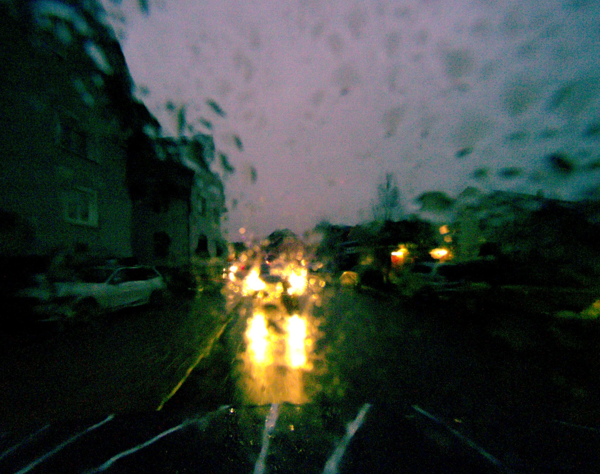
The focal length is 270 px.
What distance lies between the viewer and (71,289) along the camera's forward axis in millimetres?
6381

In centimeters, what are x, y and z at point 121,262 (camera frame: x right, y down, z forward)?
(-702, 98, 1013)

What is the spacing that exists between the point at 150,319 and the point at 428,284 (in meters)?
9.75

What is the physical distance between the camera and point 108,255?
31.6ft

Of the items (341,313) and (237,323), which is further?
(341,313)

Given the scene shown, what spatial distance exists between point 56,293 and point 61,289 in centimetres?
62

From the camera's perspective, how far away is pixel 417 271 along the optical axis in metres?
11.6

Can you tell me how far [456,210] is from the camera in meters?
34.9

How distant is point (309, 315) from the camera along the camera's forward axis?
29.0ft

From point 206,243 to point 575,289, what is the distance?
1859cm

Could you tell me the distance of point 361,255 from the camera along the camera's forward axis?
96.5 feet

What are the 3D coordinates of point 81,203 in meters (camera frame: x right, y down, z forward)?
(-7.46, -1.16, 8.87)

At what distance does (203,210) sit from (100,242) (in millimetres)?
10754

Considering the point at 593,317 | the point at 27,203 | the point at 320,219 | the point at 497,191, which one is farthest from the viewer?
the point at 497,191

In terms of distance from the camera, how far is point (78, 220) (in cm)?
864

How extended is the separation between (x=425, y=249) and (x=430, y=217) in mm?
36891

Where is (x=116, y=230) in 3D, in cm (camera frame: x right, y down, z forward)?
(-713, -25, 1010)

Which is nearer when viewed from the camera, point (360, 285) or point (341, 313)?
point (341, 313)

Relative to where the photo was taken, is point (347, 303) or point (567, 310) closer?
point (567, 310)

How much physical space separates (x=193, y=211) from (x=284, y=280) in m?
9.49

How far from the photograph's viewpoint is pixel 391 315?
30.4ft

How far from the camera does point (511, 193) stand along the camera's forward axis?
120 ft

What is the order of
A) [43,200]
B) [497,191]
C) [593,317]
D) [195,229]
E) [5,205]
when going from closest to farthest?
[593,317], [5,205], [43,200], [195,229], [497,191]
